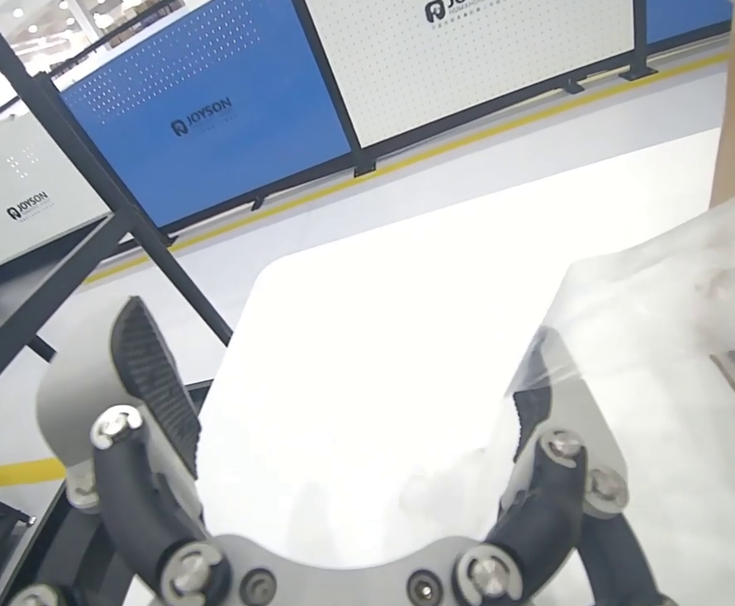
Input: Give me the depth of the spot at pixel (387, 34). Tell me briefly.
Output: The depth is 194 cm.
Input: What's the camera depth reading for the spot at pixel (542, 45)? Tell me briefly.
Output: Approximately 195 cm.
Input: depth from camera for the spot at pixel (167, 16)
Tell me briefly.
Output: Depth: 193 cm.
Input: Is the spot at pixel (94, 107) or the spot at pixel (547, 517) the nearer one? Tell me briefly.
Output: The spot at pixel (547, 517) is nearer the lens.
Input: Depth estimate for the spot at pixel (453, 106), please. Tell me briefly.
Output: Around 214 cm.
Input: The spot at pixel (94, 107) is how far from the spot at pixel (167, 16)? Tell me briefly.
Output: About 69 cm apart.
